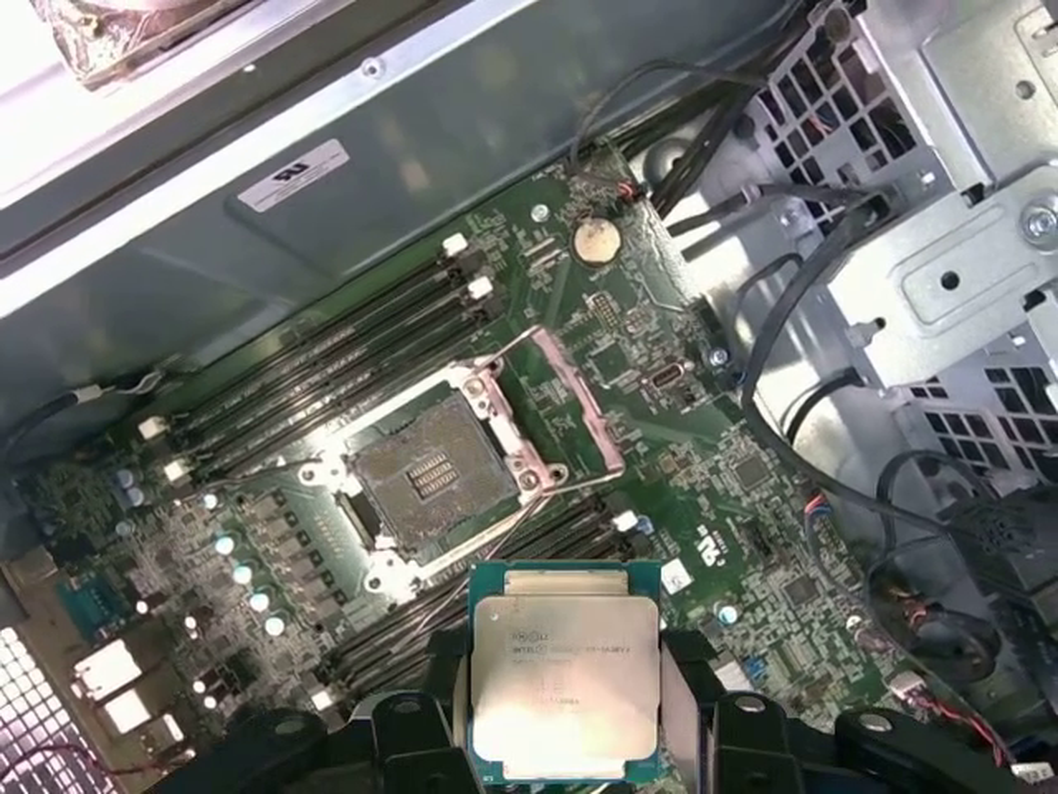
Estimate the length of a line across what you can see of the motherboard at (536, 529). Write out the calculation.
Physical size: about 28.2 cm
Edge pixels: (174, 717), (743, 423)
Apparent size = sqrt((743 - 174)^2 + (717 - 423)^2) = 640 px
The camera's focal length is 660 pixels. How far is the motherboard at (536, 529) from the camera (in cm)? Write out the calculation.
Distance = focal length * physical size / apparent size = 660 * 28.2 / 640 = 29.1 cm
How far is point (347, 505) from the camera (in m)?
0.290
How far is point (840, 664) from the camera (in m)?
0.298
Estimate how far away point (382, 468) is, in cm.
28.9
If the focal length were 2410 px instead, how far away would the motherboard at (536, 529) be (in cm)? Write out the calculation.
Distance = focal length * physical size / apparent size = 2410 * 28.2 / 640 = 106.2 cm
